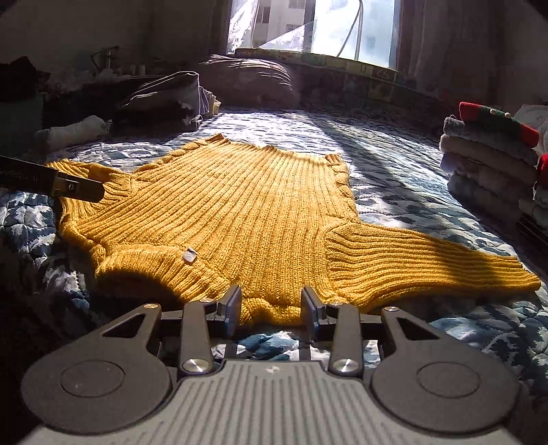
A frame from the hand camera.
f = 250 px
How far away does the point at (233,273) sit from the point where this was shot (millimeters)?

Somewhere near 176 mm.

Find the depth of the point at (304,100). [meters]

The camera is 1.661 m from the point at (304,100).

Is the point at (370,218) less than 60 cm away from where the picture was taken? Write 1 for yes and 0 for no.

1

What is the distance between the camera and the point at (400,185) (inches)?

Roughly 15.7 in from the viewpoint.

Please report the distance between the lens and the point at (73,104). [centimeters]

93.5 cm, roughly.

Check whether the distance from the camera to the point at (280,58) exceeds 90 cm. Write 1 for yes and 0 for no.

1

